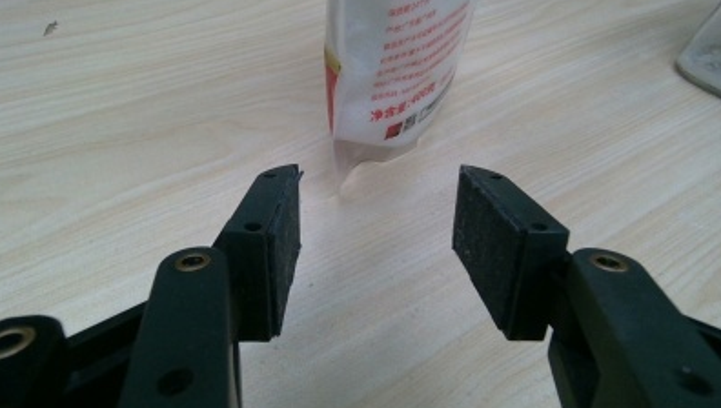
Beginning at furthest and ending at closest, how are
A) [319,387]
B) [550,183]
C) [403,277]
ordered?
1. [550,183]
2. [403,277]
3. [319,387]

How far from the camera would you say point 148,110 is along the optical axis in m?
0.202

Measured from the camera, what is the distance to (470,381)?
0.451 feet

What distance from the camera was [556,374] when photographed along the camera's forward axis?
0.073m

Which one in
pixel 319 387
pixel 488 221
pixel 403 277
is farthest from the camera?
pixel 403 277

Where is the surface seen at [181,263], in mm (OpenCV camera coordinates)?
(-33, 11, 72)

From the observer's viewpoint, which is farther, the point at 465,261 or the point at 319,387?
the point at 319,387

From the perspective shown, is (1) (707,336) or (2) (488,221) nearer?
(1) (707,336)

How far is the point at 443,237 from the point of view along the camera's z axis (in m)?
0.171

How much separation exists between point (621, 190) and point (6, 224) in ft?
0.907

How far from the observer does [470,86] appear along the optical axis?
0.236m

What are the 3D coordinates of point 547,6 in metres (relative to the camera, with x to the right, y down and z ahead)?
(0.144, -0.153, 0.304)

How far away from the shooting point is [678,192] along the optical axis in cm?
19.8

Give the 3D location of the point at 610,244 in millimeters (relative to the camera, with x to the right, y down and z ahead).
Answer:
(111, 18, 176)

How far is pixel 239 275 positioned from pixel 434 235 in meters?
0.108

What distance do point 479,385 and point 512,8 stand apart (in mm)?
274

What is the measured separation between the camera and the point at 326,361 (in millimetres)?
137

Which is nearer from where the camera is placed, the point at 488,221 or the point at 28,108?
the point at 488,221

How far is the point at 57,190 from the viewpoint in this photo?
0.553 ft

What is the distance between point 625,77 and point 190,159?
0.268 m

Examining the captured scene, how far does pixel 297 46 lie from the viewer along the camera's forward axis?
0.246 meters
